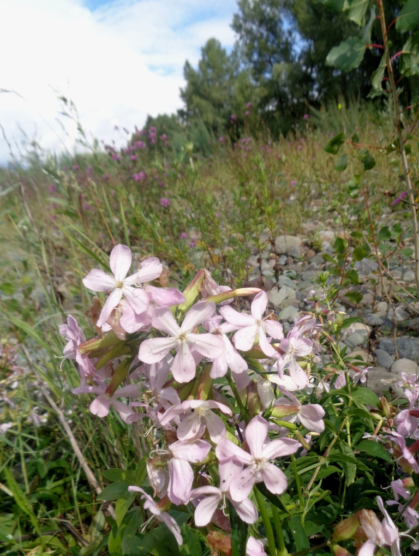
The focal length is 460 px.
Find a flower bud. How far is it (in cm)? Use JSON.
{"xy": [253, 400], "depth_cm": 16.5}
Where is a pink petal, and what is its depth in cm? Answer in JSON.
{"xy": [179, 480], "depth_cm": 15.1}
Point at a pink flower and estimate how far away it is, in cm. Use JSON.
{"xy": [257, 460], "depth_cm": 14.9}
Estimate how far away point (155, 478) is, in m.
0.163
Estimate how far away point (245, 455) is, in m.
0.149
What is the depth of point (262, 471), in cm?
14.9
